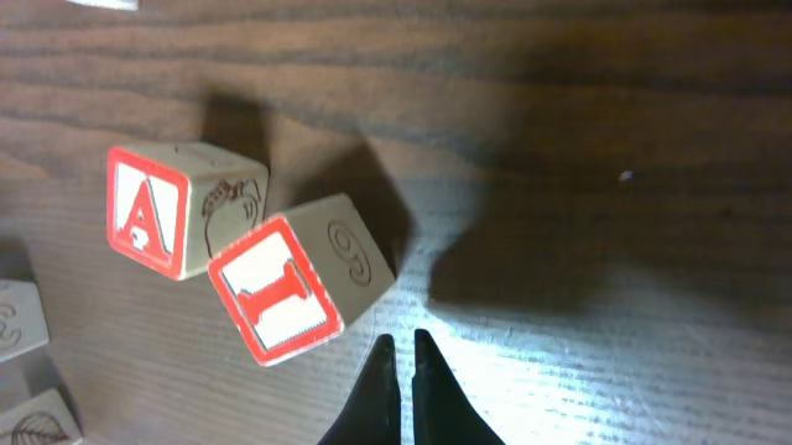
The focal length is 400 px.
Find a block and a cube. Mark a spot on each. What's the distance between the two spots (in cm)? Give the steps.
Block: pixel (186, 187), depth: about 9.6 cm
Cube: pixel (22, 325), depth: about 18.0 cm
Gap in the image plane: about 13.0 cm
Depth gap = 18.0 - 9.6 = 8.4 cm
Total distance = sqrt(gap in the image plane^2 + depth gap^2) = sqrt(13.0^2 + 8.4^2) = 15.5 cm
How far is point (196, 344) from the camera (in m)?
0.152
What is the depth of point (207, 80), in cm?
12.5
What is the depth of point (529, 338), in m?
0.103
